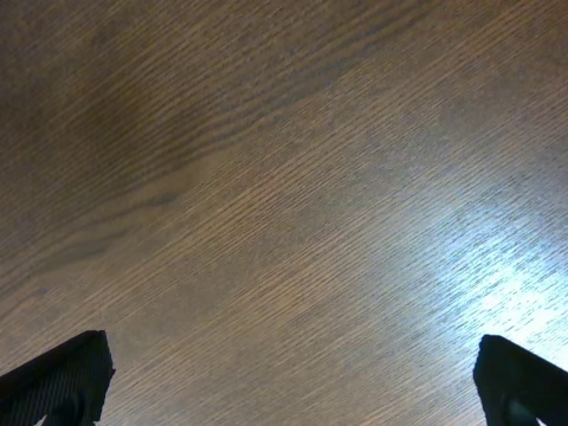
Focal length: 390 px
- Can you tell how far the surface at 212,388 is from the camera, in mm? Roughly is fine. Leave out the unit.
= 236
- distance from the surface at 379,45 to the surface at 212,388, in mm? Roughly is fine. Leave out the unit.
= 221
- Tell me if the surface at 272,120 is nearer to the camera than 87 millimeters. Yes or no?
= No
